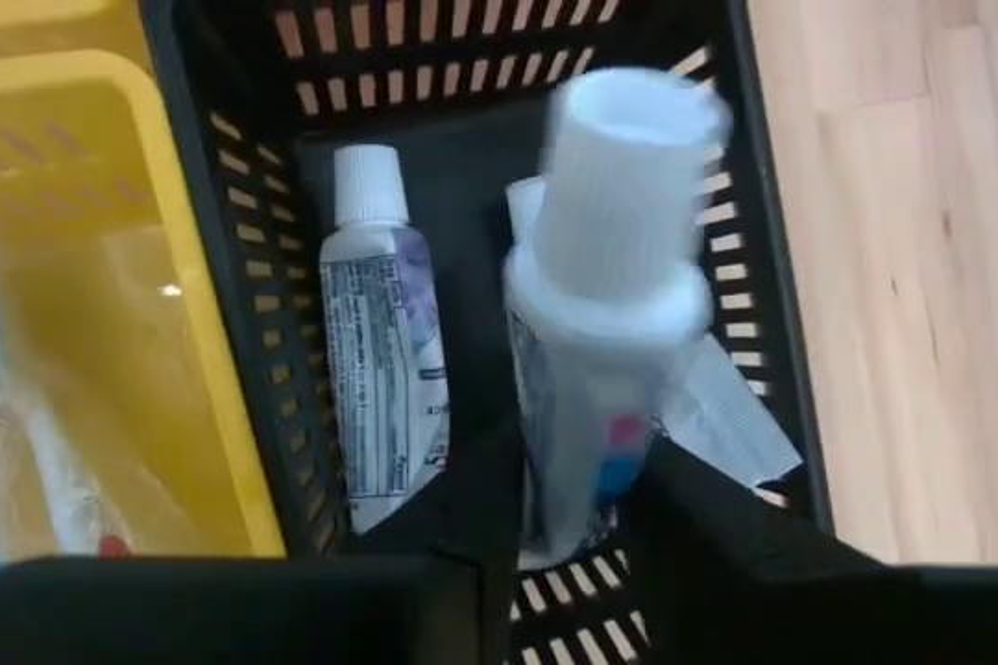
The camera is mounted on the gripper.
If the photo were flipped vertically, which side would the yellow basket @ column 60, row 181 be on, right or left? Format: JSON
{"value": "left"}

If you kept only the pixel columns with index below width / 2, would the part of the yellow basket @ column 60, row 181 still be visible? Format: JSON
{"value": "yes"}

